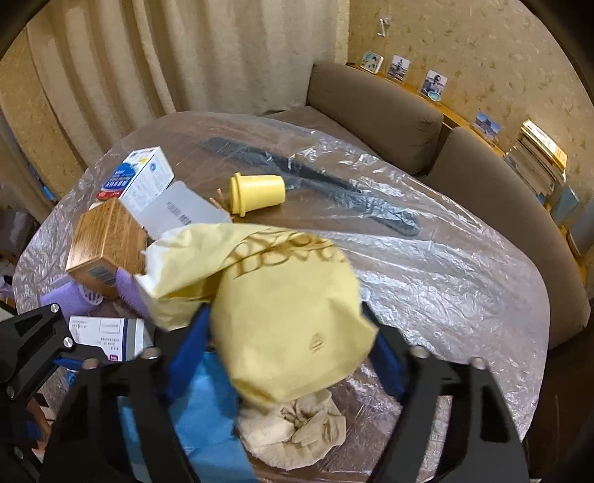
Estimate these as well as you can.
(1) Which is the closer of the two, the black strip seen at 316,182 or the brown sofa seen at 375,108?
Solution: The black strip is nearer the lens.
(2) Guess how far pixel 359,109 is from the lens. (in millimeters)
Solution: 956 millimeters from the camera.
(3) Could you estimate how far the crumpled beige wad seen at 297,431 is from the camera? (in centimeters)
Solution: Approximately 9.0 centimeters.
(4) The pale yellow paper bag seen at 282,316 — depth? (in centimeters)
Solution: Maybe 8.1 centimeters.
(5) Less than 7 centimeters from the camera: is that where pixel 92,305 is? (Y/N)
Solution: N.
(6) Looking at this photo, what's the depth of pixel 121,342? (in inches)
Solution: About 4.5 inches from the camera.
